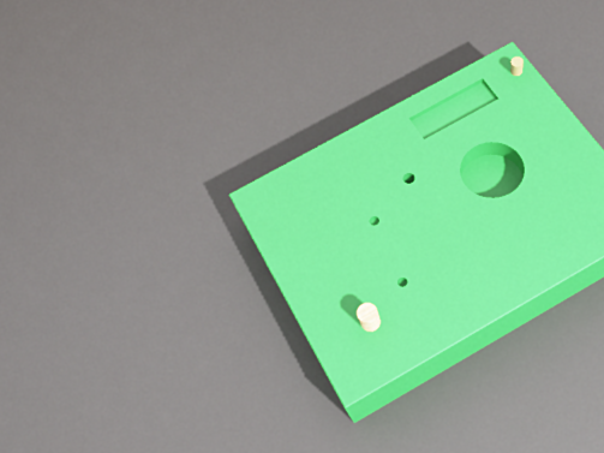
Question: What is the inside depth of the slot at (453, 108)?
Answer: 0.3 cm

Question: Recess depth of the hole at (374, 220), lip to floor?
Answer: 0.3 cm

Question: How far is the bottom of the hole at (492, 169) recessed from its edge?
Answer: 1.1 cm

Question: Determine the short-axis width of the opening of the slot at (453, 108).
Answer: 1.4 cm

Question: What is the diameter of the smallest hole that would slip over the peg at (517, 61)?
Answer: 0.5 cm

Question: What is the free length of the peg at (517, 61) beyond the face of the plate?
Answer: 0.7 cm

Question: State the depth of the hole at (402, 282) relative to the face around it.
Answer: 0.4 cm

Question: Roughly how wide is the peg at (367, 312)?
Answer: 0.8 cm

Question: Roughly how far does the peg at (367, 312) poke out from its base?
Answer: 1.2 cm

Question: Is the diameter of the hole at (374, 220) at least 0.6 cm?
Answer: no

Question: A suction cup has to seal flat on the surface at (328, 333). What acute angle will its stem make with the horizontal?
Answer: 90°

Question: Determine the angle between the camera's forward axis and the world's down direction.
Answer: 28°

